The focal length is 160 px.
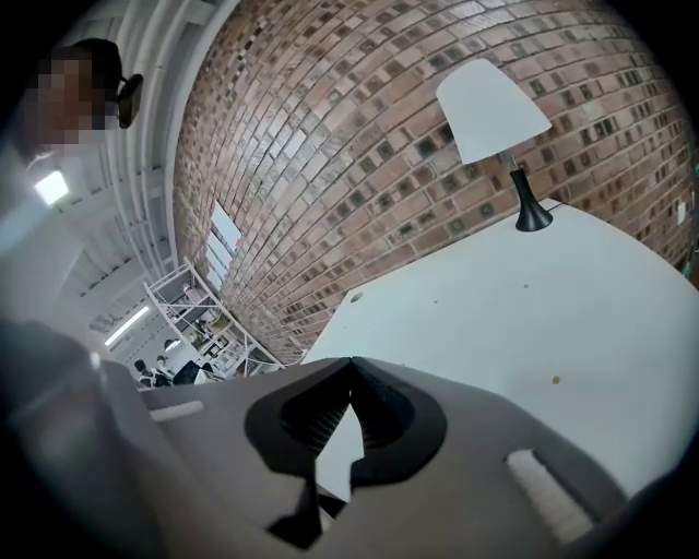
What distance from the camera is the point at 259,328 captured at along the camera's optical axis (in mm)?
1585

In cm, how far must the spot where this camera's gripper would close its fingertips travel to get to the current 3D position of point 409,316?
28.0

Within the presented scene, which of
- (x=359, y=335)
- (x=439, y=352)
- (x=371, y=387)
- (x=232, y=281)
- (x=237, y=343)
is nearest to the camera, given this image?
(x=371, y=387)

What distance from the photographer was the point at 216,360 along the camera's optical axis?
1.54m

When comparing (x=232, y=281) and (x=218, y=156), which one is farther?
(x=232, y=281)

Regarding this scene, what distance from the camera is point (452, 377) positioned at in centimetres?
18.1

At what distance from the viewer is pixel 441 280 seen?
1.218 feet

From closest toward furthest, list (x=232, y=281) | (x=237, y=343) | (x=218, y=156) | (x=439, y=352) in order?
(x=439, y=352) → (x=218, y=156) → (x=232, y=281) → (x=237, y=343)

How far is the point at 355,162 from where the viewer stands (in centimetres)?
45.6

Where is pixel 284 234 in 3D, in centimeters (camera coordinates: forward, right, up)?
(73.1, -31.5, 20.6)

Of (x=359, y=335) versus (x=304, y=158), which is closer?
(x=359, y=335)

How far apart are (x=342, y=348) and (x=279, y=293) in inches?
30.15

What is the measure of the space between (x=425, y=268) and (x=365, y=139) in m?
0.43

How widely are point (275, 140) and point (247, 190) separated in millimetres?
301

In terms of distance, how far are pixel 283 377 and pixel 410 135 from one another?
0.57m

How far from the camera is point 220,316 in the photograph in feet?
5.50

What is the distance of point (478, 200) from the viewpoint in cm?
37.8

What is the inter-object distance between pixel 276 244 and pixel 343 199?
441 millimetres

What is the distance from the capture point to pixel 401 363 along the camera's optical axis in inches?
10.24

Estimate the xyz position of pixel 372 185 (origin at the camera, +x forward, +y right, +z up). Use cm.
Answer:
(47.8, 6.8, 29.3)

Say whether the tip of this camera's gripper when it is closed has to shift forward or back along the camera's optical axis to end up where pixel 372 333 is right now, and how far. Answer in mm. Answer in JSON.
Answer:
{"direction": "forward", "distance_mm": 276}

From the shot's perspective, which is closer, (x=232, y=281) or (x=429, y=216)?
(x=429, y=216)

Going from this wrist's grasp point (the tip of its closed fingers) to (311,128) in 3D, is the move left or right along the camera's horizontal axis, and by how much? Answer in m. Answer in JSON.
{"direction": "left", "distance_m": 0.126}

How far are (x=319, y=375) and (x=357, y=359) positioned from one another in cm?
2.9

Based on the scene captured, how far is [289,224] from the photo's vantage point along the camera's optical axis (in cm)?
68.8

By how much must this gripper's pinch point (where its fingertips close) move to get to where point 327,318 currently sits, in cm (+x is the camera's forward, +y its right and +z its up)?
(84.8, -13.7, -18.6)

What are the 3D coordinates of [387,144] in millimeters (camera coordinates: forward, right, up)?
(396, 103, 386)
